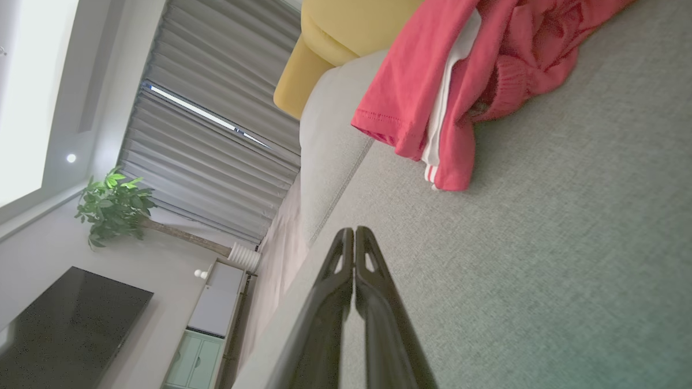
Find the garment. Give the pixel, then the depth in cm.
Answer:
(478, 59), 17.2 cm

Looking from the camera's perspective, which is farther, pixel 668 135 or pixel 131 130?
pixel 131 130

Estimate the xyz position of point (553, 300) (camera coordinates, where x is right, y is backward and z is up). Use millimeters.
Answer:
(94, -122, -48)

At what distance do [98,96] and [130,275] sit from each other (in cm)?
200.8

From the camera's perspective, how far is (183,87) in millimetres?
3390

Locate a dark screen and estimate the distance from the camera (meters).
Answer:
[56,329], 1.924 meters

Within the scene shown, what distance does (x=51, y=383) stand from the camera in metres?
1.637

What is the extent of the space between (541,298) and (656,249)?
47 millimetres

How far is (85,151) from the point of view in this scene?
3344mm

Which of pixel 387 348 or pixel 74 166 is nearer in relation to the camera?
pixel 387 348

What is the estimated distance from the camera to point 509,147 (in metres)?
0.181

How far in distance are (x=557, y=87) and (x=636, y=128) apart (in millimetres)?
57

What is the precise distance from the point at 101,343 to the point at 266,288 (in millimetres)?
1237

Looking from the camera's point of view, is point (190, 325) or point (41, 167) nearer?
point (190, 325)

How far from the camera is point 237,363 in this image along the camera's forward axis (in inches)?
87.28

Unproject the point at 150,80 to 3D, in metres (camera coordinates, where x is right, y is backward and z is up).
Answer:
(-2.236, -3.323, 1.299)

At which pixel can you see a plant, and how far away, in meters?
(114, 206), 2.867 meters

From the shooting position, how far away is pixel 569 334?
11.2cm

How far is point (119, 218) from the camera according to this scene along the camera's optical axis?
2.910 meters

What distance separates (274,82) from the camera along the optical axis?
11.442 feet
